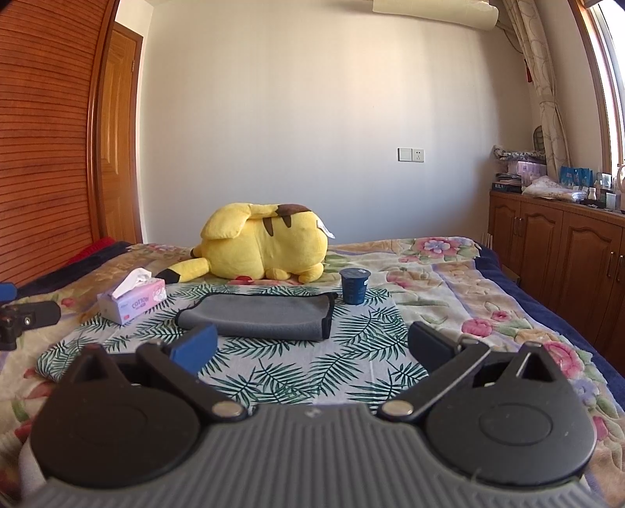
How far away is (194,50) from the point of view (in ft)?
5.189

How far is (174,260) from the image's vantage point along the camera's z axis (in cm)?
99.3

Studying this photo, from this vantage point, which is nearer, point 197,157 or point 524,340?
point 524,340

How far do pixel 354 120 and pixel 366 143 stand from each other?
0.165 meters

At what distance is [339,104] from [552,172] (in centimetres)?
140.3

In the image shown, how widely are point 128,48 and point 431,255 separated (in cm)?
243.7

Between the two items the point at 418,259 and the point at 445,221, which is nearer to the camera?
the point at 418,259

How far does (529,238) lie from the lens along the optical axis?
1261 mm

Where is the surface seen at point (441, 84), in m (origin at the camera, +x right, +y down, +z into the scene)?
(0.839, -1.143, 1.538)

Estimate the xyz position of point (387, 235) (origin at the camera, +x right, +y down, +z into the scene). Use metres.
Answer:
(0.473, -0.142, 1.848)

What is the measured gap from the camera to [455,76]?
4.931ft

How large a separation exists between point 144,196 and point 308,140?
130.5 centimetres

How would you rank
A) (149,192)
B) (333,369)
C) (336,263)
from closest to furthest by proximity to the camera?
(333,369) < (336,263) < (149,192)

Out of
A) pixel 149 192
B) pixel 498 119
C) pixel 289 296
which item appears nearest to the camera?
pixel 289 296

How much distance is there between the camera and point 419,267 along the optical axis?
892mm

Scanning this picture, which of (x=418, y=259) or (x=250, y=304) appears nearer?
(x=250, y=304)

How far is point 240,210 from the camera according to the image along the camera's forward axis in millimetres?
835

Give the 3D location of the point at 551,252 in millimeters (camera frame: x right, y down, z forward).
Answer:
(1151, -22, 1055)

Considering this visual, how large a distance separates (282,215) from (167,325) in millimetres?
467

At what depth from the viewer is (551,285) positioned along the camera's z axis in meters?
1.049

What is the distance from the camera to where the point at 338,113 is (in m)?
1.669

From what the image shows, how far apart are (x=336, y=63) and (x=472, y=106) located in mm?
955

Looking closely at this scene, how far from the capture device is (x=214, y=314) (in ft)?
1.800
